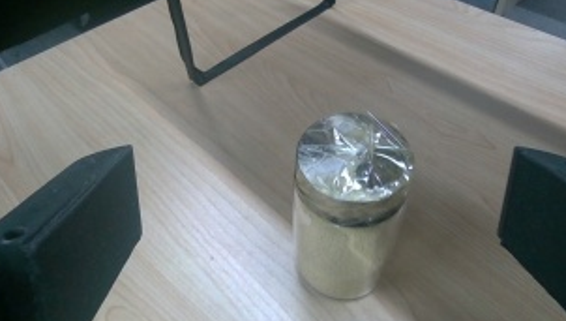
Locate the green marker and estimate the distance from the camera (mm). I'd need a view that shows the green marker, and this one doesn't.
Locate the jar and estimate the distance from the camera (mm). (353, 207), 246 millimeters
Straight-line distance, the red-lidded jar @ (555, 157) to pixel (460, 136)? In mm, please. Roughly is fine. This photo doesn't show any red-lidded jar.
